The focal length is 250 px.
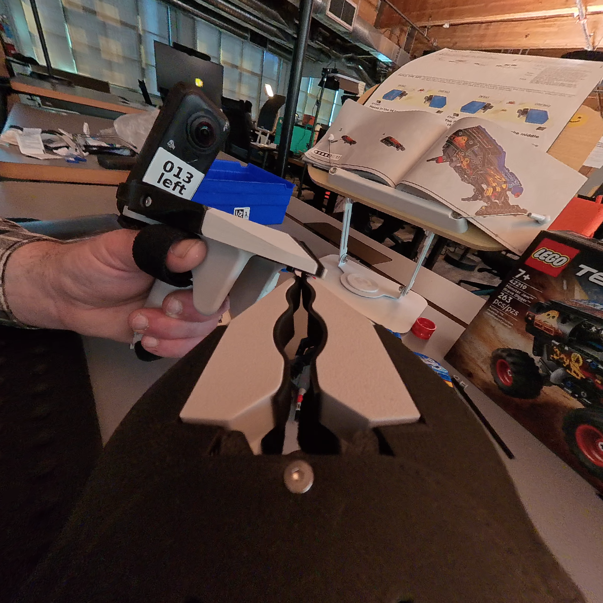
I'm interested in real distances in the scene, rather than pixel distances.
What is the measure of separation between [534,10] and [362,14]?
2.854 m

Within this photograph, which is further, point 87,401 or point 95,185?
point 95,185

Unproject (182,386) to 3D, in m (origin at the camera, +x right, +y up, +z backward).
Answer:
(-0.033, -0.024, -0.071)

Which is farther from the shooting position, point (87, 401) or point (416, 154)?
point (416, 154)

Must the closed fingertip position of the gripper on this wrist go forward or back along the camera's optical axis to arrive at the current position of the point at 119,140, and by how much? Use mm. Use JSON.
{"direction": "forward", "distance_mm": 661}

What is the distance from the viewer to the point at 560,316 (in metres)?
0.249

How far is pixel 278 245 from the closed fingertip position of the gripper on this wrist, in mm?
32

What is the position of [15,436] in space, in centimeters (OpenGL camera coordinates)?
(-18.5, -8.7, -16.3)

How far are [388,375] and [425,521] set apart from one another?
1.40 inches

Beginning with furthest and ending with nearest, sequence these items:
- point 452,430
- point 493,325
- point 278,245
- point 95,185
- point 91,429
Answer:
point 95,185 → point 493,325 → point 91,429 → point 278,245 → point 452,430

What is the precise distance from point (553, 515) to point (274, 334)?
30.8 centimetres

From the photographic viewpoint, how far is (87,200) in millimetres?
529

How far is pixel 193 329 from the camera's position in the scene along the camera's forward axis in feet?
0.608

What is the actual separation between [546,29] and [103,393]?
7503 mm

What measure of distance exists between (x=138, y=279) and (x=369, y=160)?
1.114ft

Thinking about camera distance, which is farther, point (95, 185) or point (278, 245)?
point (95, 185)

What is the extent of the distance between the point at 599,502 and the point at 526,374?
11.7 centimetres

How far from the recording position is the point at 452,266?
3.010 m

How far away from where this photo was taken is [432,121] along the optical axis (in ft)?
1.163

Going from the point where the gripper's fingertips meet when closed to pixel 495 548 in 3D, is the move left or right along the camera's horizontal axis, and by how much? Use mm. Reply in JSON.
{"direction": "right", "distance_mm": 31}

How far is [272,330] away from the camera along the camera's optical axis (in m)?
0.092

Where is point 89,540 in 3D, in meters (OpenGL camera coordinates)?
(-0.037, -0.042, -0.044)

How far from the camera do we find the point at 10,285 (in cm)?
18.2

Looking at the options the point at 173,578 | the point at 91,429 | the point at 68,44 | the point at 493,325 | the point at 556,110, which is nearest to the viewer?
the point at 173,578

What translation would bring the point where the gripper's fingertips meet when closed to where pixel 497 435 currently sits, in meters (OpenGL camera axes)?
(0.205, -0.155, -0.113)

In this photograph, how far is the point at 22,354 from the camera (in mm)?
210

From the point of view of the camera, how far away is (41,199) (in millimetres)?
483
